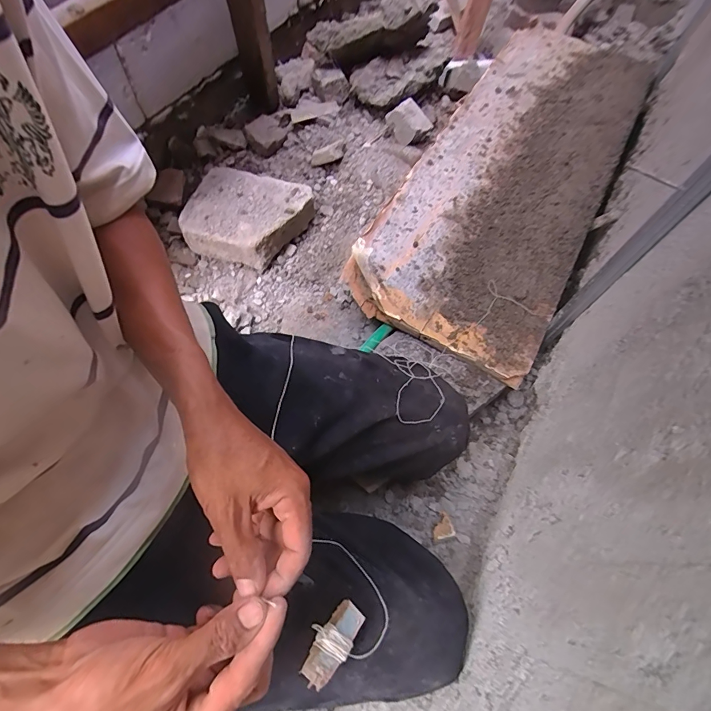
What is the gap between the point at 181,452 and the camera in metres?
0.377

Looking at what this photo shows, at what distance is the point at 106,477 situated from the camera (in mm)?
348

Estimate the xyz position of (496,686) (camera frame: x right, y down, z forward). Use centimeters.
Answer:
(11.6, 27.3, 33.0)

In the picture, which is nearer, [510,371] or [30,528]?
[30,528]

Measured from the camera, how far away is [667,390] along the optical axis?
0.318m

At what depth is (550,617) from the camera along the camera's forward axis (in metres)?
0.312

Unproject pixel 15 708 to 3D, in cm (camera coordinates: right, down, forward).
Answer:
(-18.1, 18.8, 21.3)

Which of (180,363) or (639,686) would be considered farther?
(180,363)

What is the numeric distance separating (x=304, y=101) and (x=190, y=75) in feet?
1.081

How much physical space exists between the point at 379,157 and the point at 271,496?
946 millimetres

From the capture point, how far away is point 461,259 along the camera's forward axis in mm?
771

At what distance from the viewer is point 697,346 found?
31.2cm

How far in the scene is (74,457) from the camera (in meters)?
0.341

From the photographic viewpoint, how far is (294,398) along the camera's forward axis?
0.455 meters

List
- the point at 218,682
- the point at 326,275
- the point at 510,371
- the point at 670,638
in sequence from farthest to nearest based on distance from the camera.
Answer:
the point at 326,275, the point at 510,371, the point at 218,682, the point at 670,638

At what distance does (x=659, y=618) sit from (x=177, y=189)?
108.6cm

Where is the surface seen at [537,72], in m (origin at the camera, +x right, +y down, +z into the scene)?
(0.480, -0.746, 1.057)

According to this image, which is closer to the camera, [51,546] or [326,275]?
[51,546]

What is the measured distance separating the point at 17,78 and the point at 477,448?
67.8 centimetres

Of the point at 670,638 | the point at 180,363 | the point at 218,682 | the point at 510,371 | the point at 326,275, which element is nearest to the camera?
the point at 670,638

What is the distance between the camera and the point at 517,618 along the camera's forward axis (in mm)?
354

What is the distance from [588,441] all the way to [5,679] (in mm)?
471

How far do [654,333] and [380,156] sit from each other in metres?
0.812
